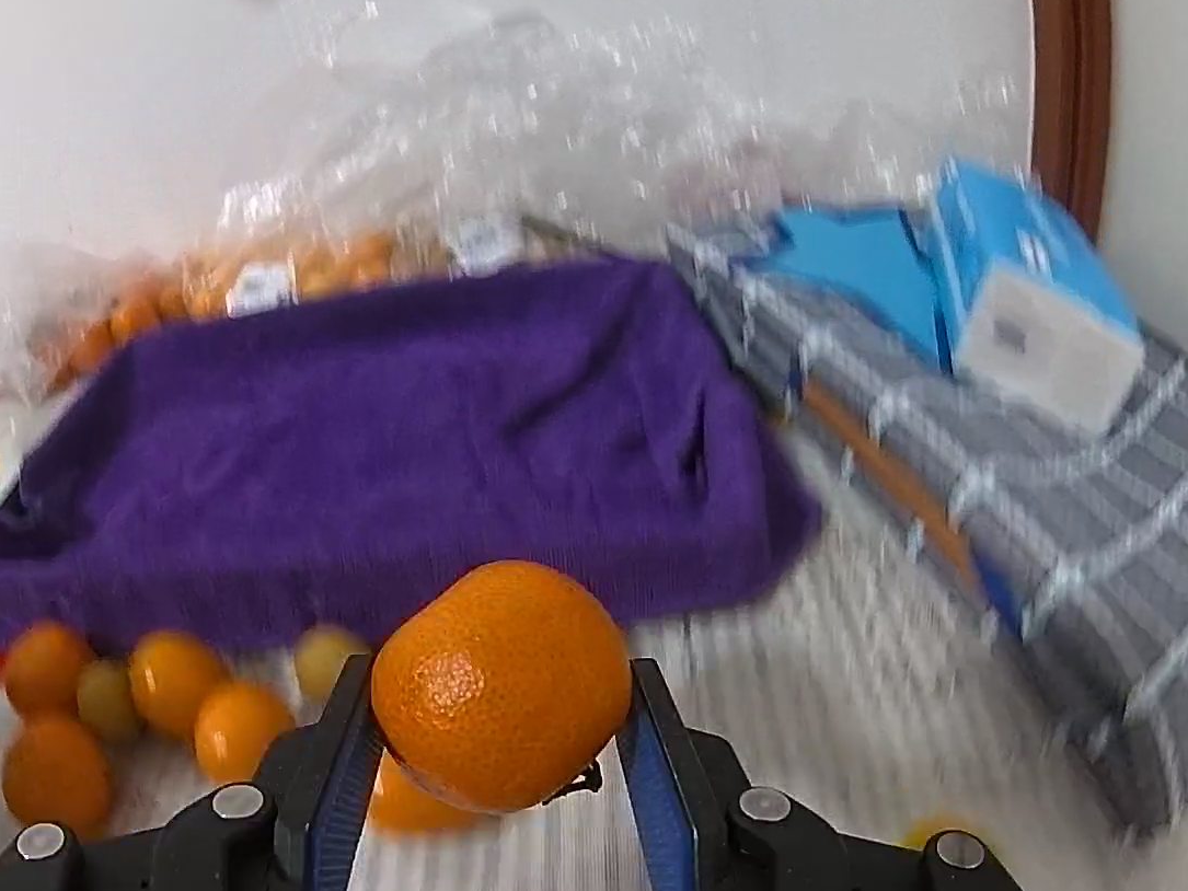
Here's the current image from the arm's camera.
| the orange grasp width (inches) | 1.5 |
